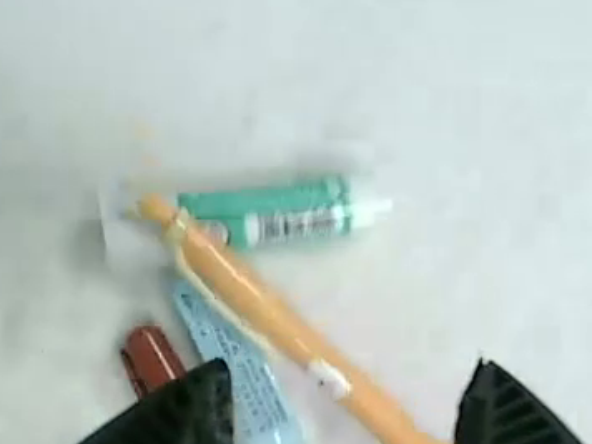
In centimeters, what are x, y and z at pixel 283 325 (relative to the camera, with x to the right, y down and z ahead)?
(-0.4, 3.0, 21.6)

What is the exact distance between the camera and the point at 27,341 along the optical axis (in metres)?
0.217

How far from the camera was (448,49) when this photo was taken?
25.5cm

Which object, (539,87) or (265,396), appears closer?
(265,396)

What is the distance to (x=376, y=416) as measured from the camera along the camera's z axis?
0.215 meters

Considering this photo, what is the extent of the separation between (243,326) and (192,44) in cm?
9.3

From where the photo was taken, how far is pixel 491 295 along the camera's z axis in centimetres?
23.8

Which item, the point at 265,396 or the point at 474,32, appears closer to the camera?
the point at 265,396

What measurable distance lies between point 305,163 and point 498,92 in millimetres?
70

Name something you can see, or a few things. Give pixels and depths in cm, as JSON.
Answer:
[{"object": "orange pen", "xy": [303, 340], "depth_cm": 21.7}]

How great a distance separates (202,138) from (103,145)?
30 millimetres

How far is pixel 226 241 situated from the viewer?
22.1cm

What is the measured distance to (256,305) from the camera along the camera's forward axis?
214mm

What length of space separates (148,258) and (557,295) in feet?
0.426

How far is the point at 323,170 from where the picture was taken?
0.787ft

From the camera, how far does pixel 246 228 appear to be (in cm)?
22.3

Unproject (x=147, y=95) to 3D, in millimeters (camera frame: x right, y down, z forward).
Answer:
(-47, -40, 238)
